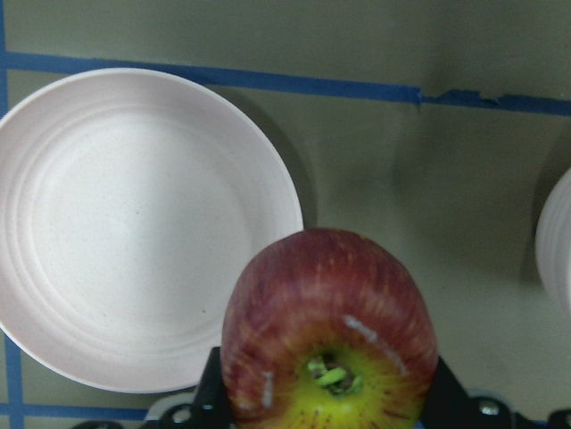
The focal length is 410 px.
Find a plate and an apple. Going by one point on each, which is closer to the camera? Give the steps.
Plate: at (117, 233), depth ≈ 26.7 cm
Apple: at (330, 327), depth ≈ 11.5 cm
Depths: 11.5 < 26.7
Closer: apple
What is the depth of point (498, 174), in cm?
27.5
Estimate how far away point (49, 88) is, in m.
0.225
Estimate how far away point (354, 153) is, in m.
0.267
